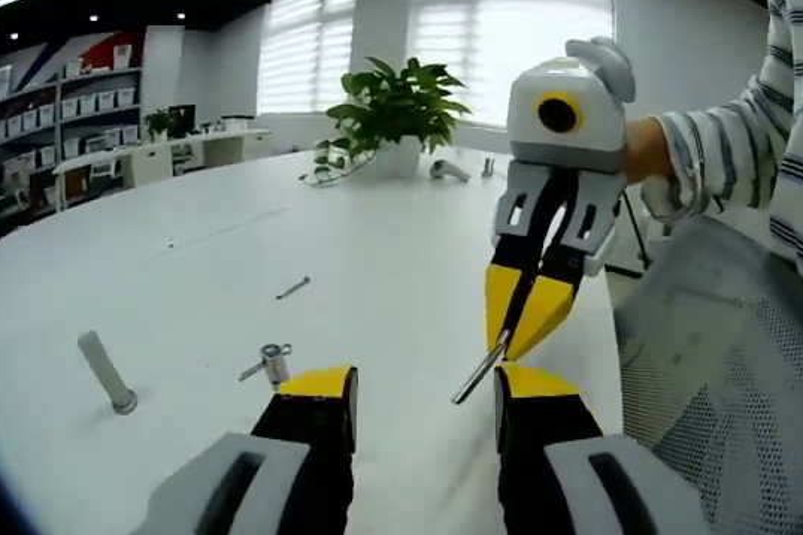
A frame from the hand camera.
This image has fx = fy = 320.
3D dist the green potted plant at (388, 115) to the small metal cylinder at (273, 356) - 77 cm
